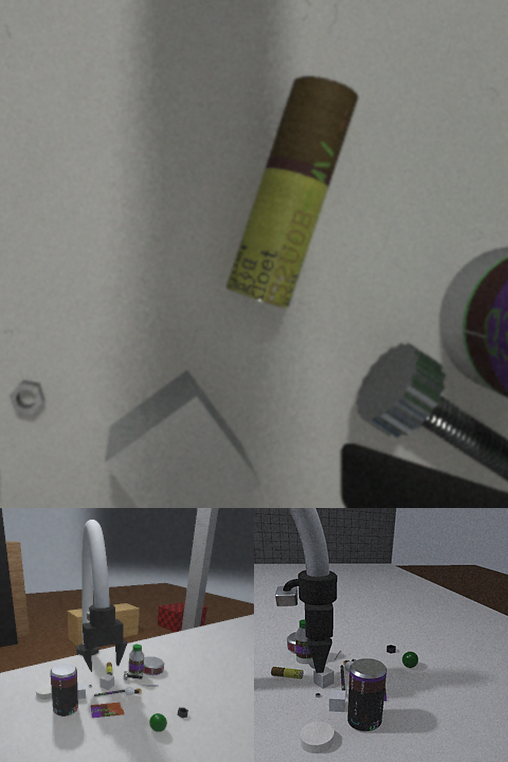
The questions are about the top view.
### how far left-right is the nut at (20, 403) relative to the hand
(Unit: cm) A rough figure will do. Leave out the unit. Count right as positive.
-5

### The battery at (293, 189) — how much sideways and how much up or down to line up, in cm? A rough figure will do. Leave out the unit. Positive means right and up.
(4, 7)

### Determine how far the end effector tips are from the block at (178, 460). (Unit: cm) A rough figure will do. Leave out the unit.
3

